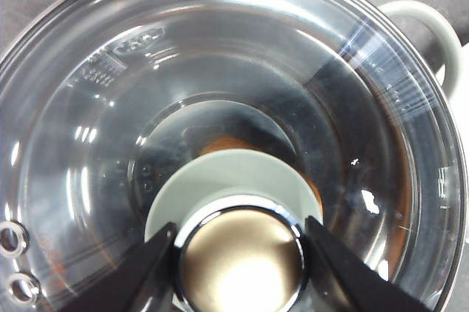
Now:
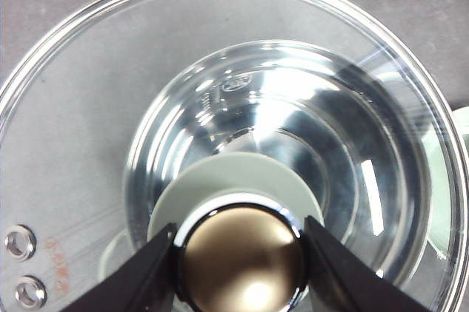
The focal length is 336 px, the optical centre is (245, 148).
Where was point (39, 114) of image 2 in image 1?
out of view
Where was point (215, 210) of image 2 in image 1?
moved
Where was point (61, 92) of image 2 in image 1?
out of view
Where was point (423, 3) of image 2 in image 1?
out of view
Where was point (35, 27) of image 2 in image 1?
out of view
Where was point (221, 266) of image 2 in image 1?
moved
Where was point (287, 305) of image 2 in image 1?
moved
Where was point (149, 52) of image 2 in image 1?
out of view
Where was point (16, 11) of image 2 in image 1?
out of view
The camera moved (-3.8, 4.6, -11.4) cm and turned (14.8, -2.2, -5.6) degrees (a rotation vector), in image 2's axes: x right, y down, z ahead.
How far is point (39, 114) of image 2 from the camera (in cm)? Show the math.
Match in image 1: out of view, so can't triangulate
Depth by eye ≈ 40.0 cm
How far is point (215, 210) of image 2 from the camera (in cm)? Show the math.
Match in image 1: it moved, so can't triangulate
Depth by eye ≈ 10.6 cm
